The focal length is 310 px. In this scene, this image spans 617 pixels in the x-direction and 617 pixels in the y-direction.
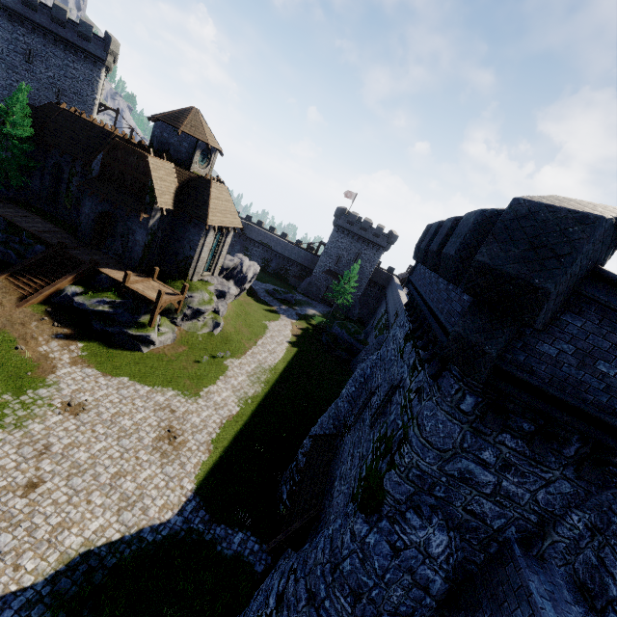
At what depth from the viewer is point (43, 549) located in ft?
37.4

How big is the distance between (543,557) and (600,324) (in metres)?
5.17

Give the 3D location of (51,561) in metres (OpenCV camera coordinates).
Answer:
(-9.36, 9.22, 11.23)

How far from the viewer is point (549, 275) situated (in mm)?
4680

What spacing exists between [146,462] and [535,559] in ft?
53.9

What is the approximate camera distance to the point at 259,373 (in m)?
27.9

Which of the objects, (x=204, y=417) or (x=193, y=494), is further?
(x=204, y=417)

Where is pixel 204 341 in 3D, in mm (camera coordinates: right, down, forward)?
(-9432, 3027, 28078)

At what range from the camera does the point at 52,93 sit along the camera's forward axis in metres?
39.1

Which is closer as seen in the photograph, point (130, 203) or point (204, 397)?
point (204, 397)

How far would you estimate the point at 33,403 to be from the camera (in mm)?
16125

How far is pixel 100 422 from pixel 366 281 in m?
47.0

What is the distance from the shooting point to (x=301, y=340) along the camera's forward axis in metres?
38.7

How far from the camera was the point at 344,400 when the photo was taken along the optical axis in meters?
16.2

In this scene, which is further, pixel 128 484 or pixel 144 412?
pixel 144 412

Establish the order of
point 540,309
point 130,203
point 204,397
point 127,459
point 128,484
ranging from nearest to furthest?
point 540,309
point 128,484
point 127,459
point 204,397
point 130,203

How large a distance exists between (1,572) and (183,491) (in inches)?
259

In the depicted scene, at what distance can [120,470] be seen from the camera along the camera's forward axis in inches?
591

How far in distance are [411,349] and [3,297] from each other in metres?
24.9

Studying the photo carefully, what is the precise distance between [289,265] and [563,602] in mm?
59526

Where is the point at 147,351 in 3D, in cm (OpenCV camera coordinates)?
(-1218, 325, 2341)

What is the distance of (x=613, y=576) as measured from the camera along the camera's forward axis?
25.5ft

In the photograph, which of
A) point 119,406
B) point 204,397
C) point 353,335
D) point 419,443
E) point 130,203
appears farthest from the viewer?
point 353,335
